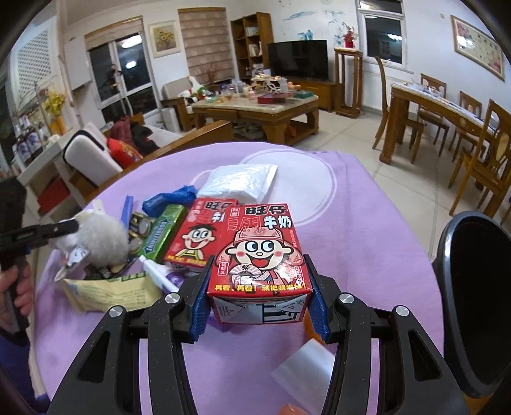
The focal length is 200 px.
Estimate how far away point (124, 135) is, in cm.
104.0
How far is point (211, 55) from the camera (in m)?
2.850
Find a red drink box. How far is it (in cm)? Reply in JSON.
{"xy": [259, 282], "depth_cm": 9.9}
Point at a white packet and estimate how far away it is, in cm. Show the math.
Position in the image: (247, 183)
Edge pixels: (204, 184), (270, 184)
Span in the image = 270 - 204 = 66 px
Physical span ≈ 9.0 cm
Depth = focal length × physical span / span in the image = 200 × 9.0 / 66 = 27.3 cm
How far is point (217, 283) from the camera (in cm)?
9.7
